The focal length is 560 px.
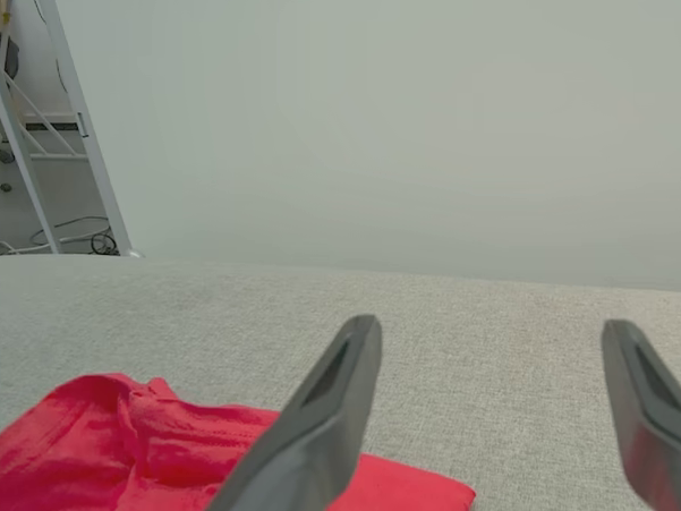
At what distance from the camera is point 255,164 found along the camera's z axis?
81.9 cm

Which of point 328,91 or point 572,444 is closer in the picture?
point 572,444

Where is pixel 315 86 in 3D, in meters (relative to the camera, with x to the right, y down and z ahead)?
(-0.028, -0.210, 0.730)

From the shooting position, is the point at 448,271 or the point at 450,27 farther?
the point at 448,271

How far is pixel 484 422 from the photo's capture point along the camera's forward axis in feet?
1.001

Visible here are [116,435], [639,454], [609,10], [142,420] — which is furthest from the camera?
[609,10]

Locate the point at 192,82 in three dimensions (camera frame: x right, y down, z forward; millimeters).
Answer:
(-190, -228, 805)

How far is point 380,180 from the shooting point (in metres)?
0.747

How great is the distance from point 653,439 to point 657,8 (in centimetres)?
60.7

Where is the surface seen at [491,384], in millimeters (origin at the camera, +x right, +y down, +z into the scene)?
(93, 81, 335)

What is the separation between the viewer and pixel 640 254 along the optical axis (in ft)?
2.085

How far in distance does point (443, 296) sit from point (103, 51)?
0.633 metres

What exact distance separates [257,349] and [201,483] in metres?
0.146

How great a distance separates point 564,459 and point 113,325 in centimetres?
35.2

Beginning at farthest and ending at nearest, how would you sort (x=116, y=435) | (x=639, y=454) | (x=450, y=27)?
(x=450, y=27)
(x=116, y=435)
(x=639, y=454)

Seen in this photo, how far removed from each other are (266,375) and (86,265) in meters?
0.321

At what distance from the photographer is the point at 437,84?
0.661m

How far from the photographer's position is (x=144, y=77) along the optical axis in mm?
834

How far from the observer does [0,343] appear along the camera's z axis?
470 mm

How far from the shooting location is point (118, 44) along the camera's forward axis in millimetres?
830

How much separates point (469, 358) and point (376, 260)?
443mm

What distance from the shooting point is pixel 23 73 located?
10.001 ft

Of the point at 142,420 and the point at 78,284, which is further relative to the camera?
the point at 78,284
